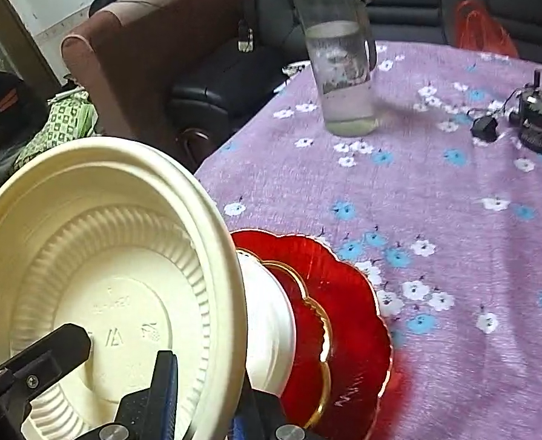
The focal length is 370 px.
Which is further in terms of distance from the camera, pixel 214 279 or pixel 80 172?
pixel 80 172

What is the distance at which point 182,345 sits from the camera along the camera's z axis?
0.133m

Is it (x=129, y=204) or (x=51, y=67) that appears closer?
(x=129, y=204)

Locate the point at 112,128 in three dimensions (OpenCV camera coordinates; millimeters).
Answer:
(-584, -362, 1296)

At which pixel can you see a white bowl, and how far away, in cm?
[270, 324], 16.1 cm

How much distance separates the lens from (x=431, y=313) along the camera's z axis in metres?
0.248

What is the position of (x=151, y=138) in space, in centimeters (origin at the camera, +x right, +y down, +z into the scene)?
(-44.3, -31.8, 133.9)

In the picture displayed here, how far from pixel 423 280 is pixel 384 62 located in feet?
1.386

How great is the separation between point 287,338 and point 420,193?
0.781ft

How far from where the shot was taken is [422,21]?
1.158 metres

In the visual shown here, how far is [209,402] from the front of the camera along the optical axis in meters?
0.081

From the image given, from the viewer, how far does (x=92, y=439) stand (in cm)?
6.3

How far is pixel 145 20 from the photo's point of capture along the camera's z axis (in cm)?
114.3

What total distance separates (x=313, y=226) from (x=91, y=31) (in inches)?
43.05

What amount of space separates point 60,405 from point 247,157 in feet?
1.116

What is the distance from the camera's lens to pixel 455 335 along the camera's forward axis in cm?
23.0

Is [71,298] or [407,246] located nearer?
[71,298]

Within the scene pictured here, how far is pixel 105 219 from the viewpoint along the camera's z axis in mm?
148
